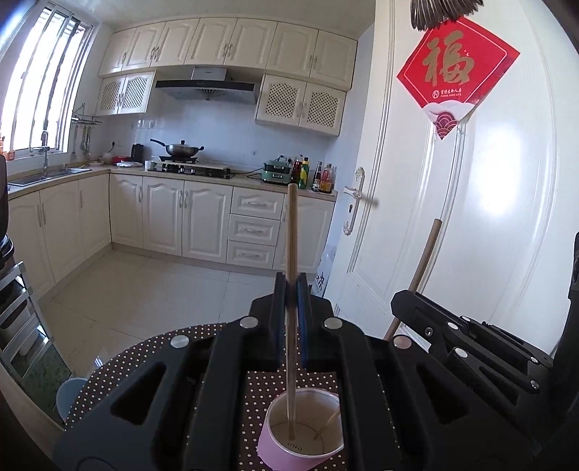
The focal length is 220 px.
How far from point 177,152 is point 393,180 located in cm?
176.1

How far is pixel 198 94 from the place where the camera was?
1.641 metres

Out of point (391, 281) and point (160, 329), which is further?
point (160, 329)

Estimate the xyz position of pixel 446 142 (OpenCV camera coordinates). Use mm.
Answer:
(355, -189, 401)

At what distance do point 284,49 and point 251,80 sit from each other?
448mm

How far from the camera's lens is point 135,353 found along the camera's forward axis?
242mm

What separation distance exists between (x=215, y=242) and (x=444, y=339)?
1.821 m

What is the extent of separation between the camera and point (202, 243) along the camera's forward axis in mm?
1747

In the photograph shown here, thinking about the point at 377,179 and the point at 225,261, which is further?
the point at 225,261

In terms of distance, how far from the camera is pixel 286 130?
203.4 centimetres

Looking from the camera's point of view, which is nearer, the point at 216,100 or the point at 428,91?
the point at 428,91

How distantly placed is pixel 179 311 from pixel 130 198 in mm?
1060

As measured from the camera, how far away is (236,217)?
1.713m

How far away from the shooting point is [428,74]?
1.372 ft

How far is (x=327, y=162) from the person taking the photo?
2064mm

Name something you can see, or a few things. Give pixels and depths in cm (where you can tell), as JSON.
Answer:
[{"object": "pink paper cup", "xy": [275, 449]}, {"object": "wooden chopstick", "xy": [291, 232], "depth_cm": 14.0}, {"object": "brown dotted cloth", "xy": [145, 355]}, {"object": "white door", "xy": [470, 217], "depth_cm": 34.7}, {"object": "blue stool", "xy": [69, 395]}]

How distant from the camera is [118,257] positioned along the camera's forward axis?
1.553 m

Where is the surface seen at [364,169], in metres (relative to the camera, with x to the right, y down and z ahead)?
(0.252, -0.193, 0.738)
